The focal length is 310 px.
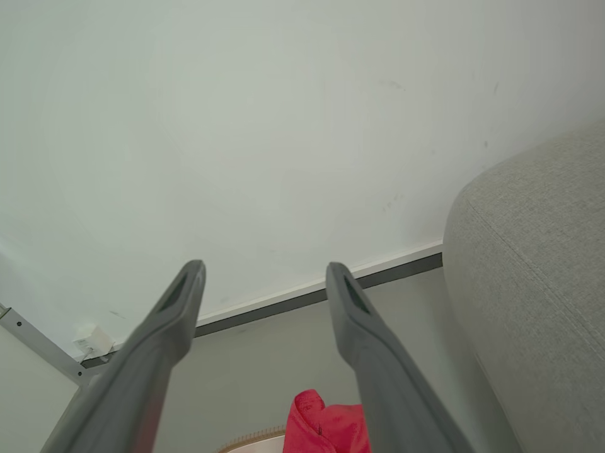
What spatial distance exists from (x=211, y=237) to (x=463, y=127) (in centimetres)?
56.3

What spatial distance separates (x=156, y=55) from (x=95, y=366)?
3.208 feet

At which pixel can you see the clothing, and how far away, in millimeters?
(326,424), 397 millimeters

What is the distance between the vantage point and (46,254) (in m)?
0.752

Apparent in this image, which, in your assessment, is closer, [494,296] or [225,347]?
[494,296]

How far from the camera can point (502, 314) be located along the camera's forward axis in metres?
0.299

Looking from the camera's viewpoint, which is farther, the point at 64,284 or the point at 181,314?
the point at 64,284

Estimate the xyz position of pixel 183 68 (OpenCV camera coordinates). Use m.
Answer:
(-0.213, -0.282, 0.545)

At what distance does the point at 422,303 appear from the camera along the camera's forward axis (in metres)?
0.693

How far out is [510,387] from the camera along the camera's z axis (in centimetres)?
29.9

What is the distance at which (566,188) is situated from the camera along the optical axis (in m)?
0.303

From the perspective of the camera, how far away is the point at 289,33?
0.523 meters

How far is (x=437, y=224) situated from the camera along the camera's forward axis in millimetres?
701

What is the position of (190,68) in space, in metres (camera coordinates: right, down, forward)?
(-0.199, -0.281, 0.545)

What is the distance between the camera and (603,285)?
0.744 ft

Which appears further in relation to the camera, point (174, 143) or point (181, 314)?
point (174, 143)

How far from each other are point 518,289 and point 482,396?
0.322 m

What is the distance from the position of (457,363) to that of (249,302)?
0.503 m
